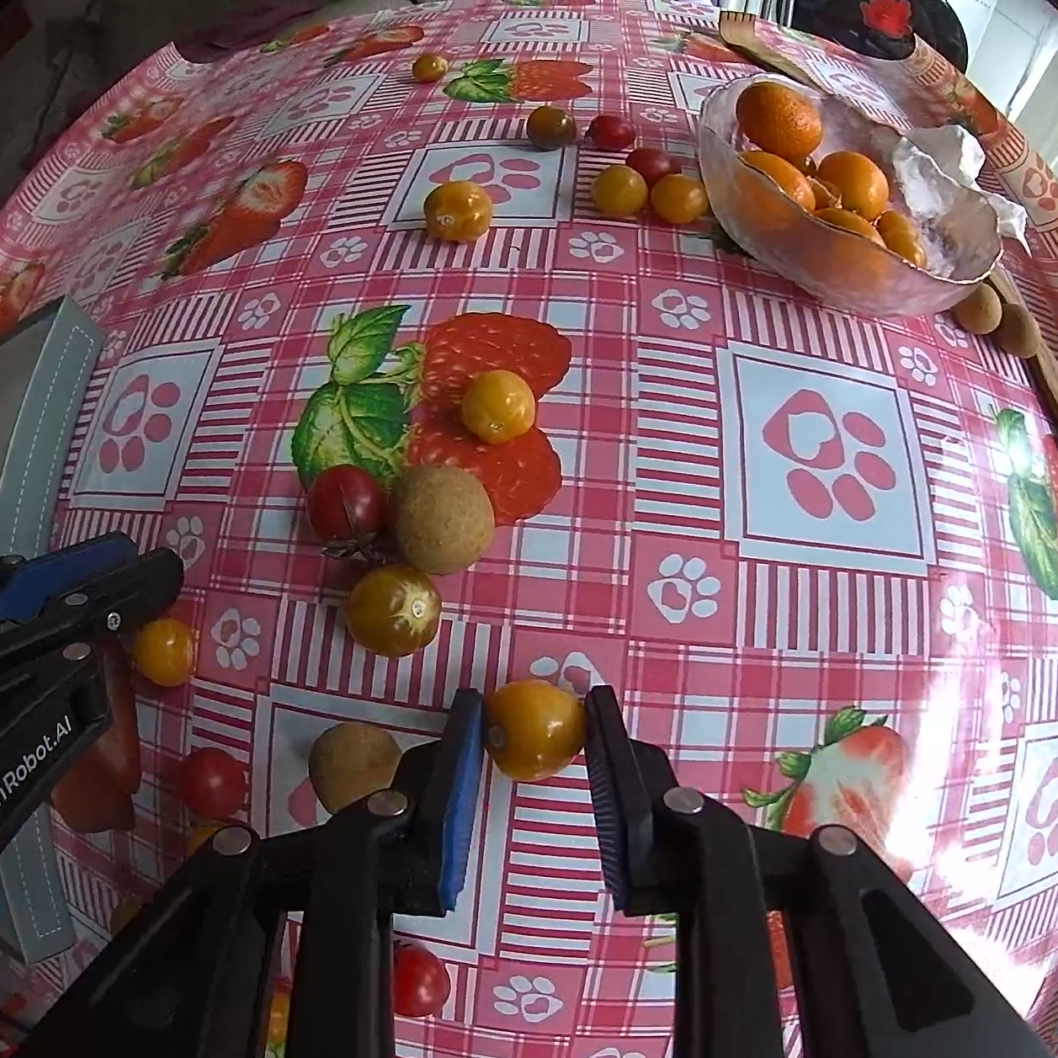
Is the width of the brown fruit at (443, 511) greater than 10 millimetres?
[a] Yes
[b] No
[a] Yes
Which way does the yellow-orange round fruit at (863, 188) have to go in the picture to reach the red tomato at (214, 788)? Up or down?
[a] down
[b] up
[a] down
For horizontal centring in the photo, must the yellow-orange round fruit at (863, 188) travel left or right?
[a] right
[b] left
[b] left
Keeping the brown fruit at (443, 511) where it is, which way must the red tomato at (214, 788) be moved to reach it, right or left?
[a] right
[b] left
[a] right
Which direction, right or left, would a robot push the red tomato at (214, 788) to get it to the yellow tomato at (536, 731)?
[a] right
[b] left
[a] right
